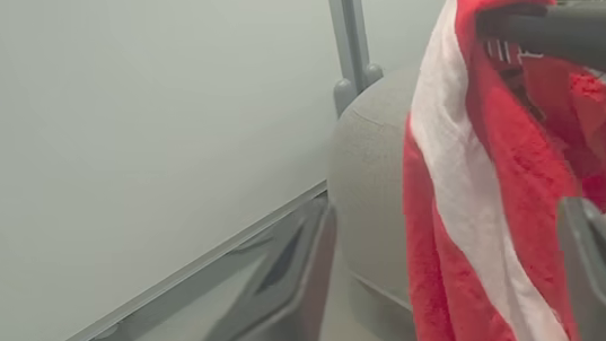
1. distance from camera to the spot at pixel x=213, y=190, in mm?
888 millimetres
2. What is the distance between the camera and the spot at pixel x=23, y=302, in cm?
76.7 centimetres
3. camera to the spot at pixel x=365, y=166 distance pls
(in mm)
615 millimetres
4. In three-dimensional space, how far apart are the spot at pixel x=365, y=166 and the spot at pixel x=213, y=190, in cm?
33.7 centimetres
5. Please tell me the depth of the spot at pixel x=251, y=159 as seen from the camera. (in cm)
91.2 centimetres
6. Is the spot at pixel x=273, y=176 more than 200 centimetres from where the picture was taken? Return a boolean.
false
